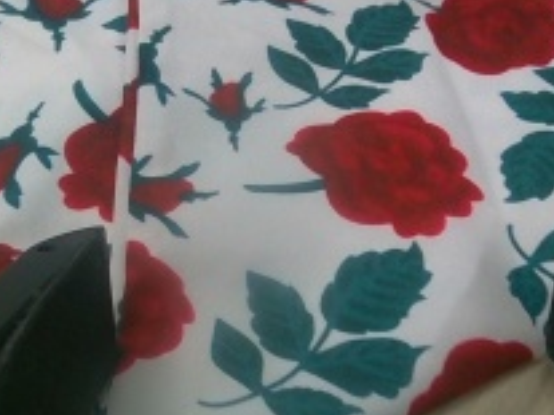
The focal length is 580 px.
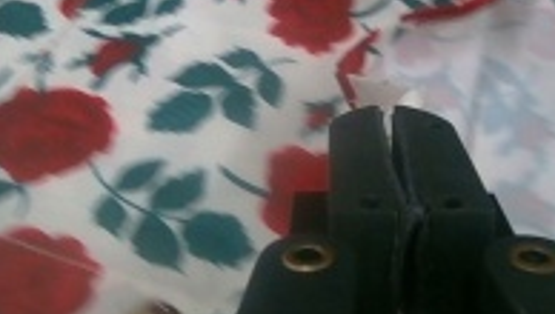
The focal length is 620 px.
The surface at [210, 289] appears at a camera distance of 15.4 centimetres.
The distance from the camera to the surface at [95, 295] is 15.0 centimetres.
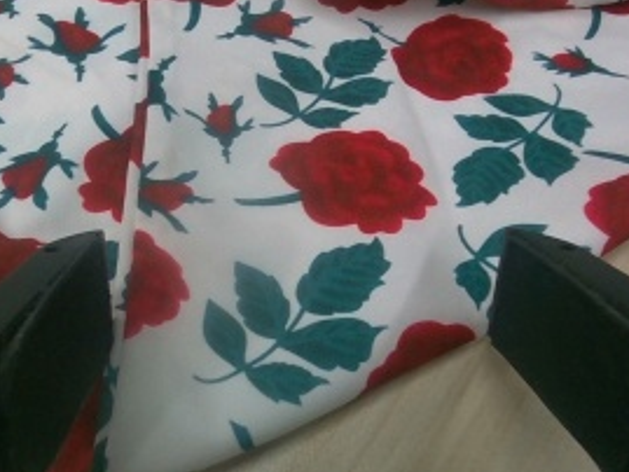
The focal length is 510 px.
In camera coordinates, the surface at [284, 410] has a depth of 10.0 centimetres.
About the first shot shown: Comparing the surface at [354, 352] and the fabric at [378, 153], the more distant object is the fabric at [378, 153].
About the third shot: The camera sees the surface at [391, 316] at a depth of 11.3 centimetres.
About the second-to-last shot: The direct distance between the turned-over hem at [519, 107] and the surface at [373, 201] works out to 13.3 centimetres.
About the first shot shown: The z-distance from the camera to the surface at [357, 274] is 11.1 centimetres.
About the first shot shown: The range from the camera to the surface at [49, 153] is 12.7 centimetres.
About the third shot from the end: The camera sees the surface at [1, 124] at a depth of 13.1 centimetres.
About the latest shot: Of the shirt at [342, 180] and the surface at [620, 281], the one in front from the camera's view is the surface at [620, 281].
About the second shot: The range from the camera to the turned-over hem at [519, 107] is 19.6 centimetres.
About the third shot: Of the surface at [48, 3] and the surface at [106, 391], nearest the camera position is the surface at [106, 391].
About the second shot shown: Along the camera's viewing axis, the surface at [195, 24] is 20.6 centimetres out.
